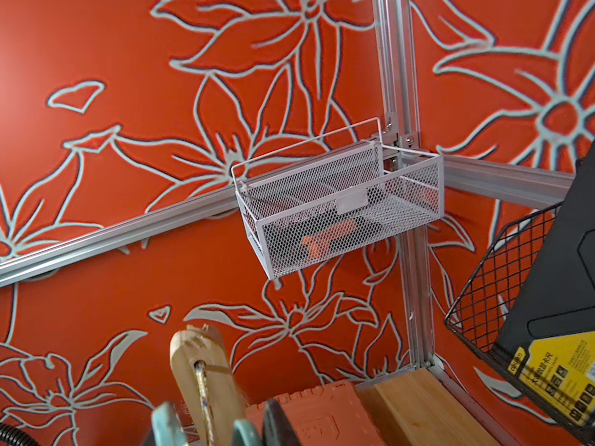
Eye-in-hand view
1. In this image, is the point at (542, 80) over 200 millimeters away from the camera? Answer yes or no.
Yes
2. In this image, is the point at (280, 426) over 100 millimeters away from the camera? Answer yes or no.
No
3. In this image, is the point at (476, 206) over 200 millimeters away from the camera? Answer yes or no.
Yes
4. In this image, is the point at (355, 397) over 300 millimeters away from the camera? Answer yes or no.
Yes
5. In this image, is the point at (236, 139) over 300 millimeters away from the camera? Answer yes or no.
Yes
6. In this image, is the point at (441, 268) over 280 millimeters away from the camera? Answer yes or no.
Yes
